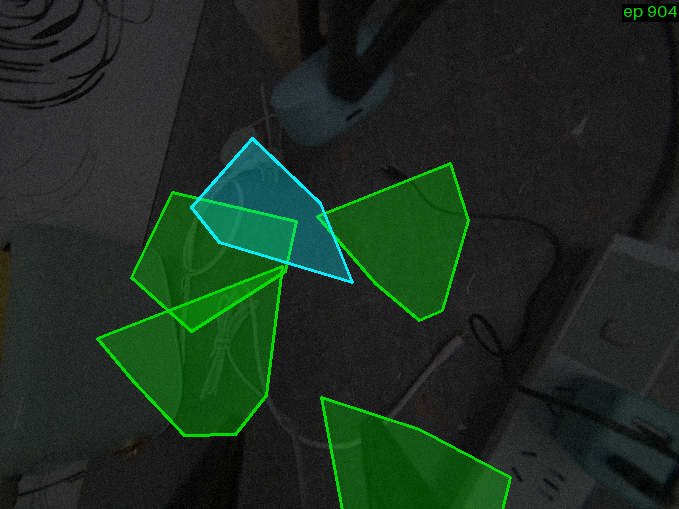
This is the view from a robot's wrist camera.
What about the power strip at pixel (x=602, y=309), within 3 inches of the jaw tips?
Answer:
No.
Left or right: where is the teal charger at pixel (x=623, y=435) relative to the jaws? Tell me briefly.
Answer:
Right, judging by the image.
